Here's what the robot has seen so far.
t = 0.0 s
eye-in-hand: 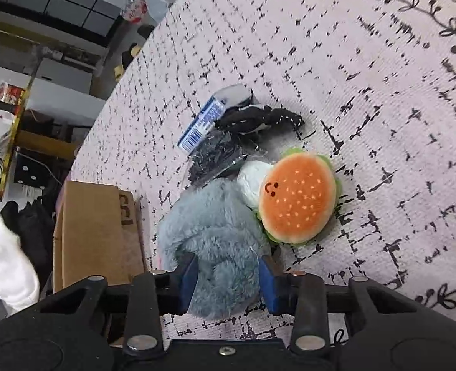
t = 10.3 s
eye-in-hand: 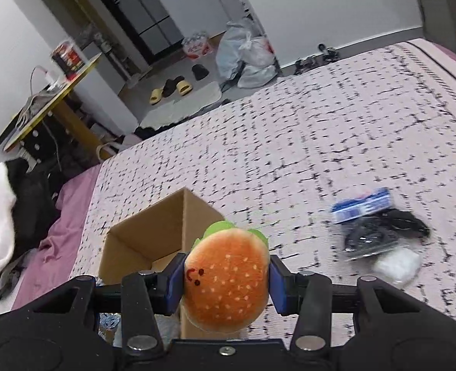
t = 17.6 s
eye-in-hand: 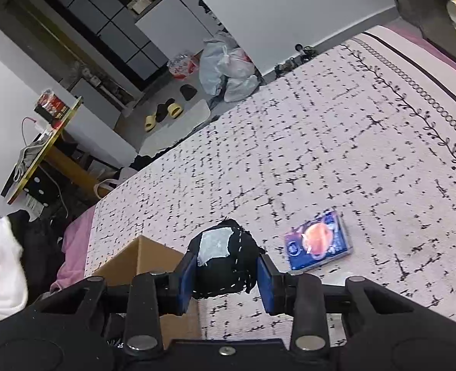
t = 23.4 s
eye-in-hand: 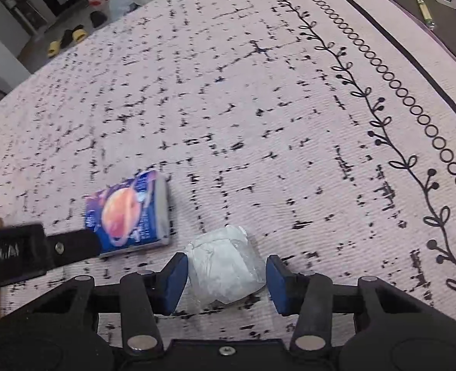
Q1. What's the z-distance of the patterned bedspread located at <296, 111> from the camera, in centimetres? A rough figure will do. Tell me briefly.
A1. 21 cm from the camera.

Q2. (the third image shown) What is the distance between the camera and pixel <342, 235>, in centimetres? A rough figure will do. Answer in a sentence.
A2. The depth is 29 cm.

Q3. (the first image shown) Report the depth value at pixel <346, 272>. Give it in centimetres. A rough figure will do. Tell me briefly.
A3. 17 cm, roughly.

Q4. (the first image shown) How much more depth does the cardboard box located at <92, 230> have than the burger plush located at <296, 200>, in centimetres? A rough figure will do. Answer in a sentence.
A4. The cardboard box located at <92, 230> is 13 cm farther back.

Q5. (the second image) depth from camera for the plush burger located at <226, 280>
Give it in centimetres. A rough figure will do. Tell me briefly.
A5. About 11 cm.

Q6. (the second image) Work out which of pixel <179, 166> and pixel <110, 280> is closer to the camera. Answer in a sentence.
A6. Pixel <110, 280> is the nearer one.

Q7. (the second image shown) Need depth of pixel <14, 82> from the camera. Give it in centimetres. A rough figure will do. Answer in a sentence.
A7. Pixel <14, 82> sits about 141 cm away.

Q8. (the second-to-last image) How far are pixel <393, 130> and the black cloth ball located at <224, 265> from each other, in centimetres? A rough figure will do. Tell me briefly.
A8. Best guess: 33 cm.

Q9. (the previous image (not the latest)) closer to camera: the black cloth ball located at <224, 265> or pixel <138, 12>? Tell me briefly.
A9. The black cloth ball located at <224, 265>, it seems.

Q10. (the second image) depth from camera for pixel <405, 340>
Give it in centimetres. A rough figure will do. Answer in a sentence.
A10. It's roughly 5 cm from the lens.

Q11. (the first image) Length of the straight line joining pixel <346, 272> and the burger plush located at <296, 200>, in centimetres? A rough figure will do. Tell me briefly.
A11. 6 cm

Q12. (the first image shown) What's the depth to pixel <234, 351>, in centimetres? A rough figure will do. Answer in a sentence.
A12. It's roughly 5 cm from the lens.

